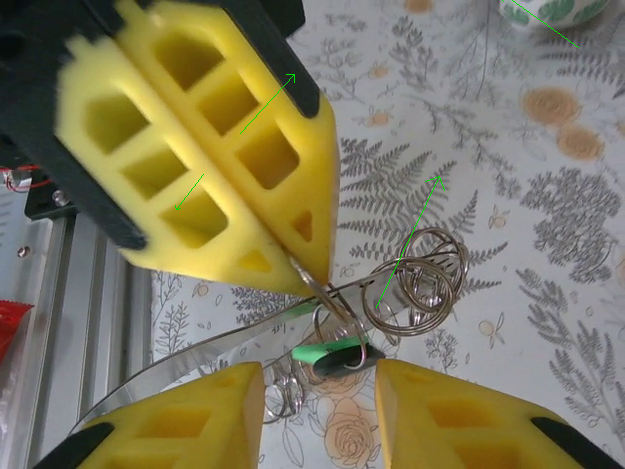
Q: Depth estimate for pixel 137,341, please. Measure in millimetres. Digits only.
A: 252
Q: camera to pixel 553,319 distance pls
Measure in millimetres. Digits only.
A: 215
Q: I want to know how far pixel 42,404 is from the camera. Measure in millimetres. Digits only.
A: 238
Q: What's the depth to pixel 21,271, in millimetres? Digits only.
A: 290
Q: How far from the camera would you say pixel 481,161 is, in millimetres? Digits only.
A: 276
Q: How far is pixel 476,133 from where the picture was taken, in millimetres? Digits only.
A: 289
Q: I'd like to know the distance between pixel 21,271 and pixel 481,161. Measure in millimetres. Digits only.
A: 357
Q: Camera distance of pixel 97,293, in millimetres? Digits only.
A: 273
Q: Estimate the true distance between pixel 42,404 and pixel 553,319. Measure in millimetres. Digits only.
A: 315
